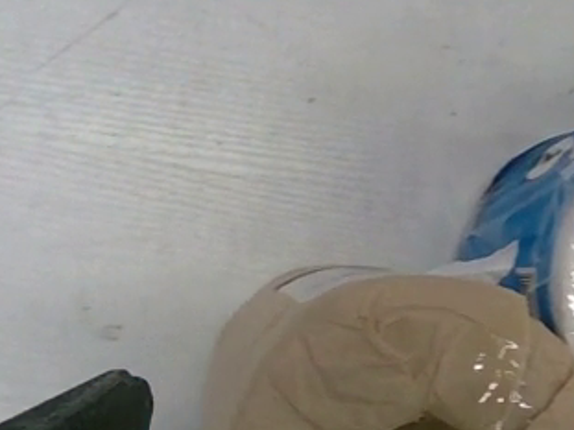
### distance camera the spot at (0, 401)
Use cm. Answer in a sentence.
The spot at (0, 401) is at a depth of 30.2 centimeters.

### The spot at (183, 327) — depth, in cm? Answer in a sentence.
The spot at (183, 327) lies at roughly 31.0 centimeters from the camera.

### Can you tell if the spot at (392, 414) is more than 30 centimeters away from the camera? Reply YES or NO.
NO

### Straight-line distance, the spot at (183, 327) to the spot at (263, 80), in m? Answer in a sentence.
The straight-line distance between the spot at (183, 327) and the spot at (263, 80) is 0.099 meters.

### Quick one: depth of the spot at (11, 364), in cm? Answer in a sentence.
From the viewpoint of this photo, the spot at (11, 364) is 30.3 centimeters away.

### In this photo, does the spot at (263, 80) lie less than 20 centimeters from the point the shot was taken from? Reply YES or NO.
NO

